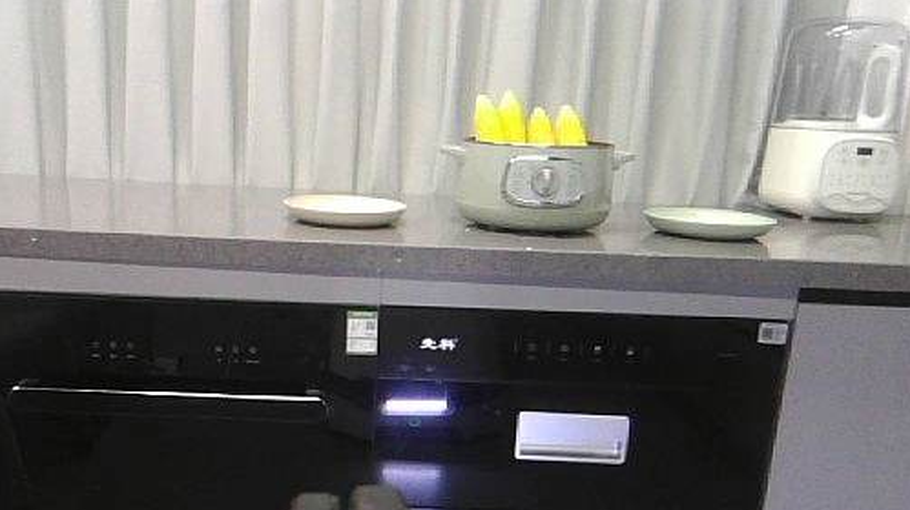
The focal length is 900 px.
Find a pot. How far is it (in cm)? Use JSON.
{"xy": [515, 186], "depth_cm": 133.3}
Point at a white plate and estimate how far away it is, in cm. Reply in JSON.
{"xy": [701, 223], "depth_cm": 137.0}
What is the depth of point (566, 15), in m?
1.777
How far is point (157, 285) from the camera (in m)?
1.264
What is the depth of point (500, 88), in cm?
179.3
